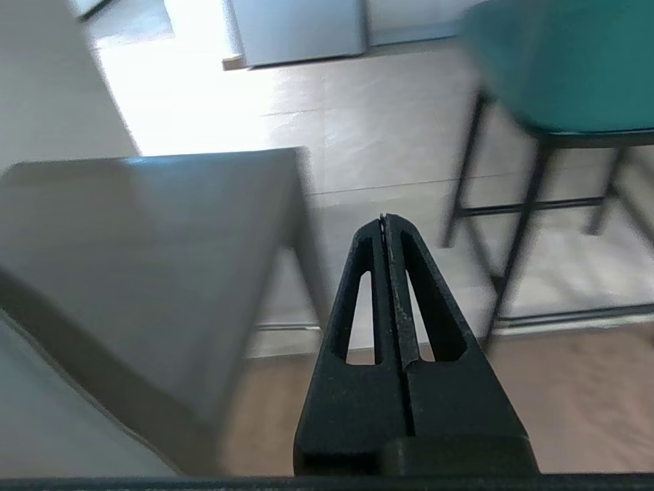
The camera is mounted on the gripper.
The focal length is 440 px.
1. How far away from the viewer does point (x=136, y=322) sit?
I'd say 0.377 metres.
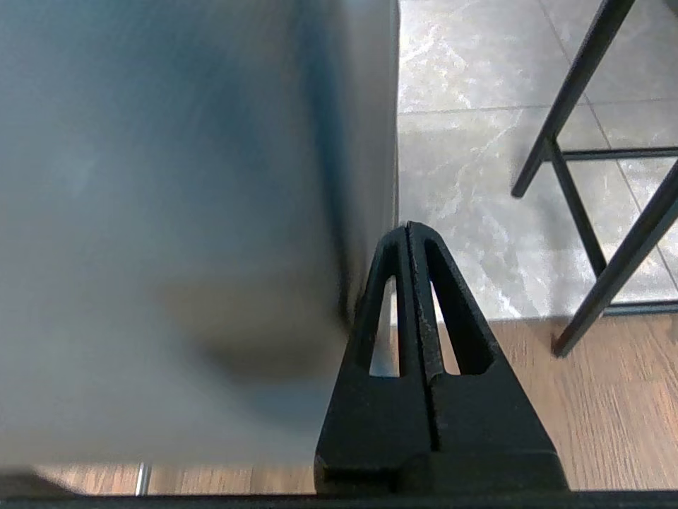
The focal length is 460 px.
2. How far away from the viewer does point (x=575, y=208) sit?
I'd say 0.754 metres.
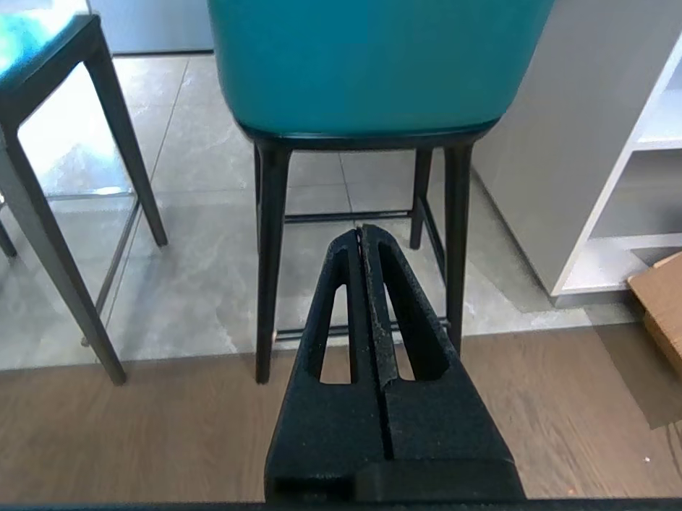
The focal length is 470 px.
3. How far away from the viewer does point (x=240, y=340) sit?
I'd say 1.033 metres.
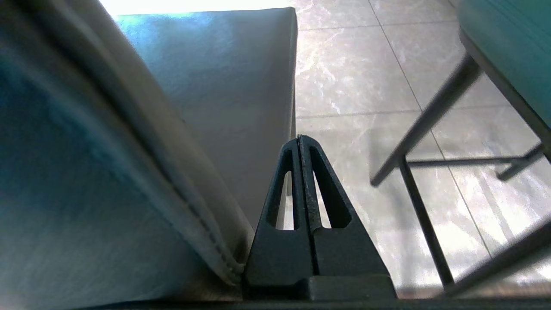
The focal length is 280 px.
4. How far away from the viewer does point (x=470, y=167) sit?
I'd say 0.903 metres.
